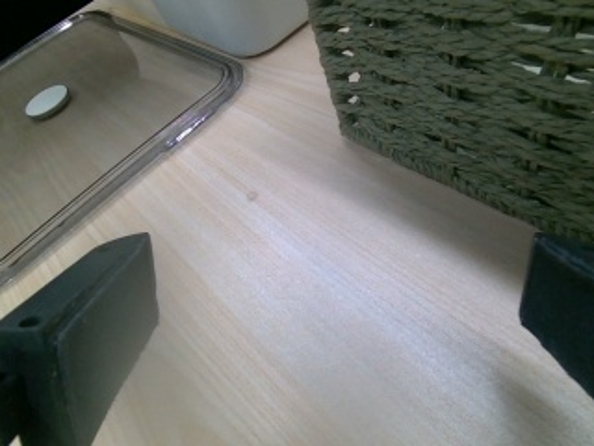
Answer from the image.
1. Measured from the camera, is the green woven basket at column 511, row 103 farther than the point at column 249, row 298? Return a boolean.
false
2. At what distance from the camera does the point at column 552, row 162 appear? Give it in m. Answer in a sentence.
The point at column 552, row 162 lies at roughly 0.115m from the camera.
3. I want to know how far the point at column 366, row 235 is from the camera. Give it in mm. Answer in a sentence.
The camera is separated from the point at column 366, row 235 by 158mm.
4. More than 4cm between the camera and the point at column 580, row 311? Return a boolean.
true
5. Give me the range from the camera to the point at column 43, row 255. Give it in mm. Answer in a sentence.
From the viewpoint of this photo, the point at column 43, row 255 is 211mm away.
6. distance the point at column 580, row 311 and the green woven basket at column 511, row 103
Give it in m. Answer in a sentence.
The 3D distance between the point at column 580, row 311 and the green woven basket at column 511, row 103 comes to 0.063m.
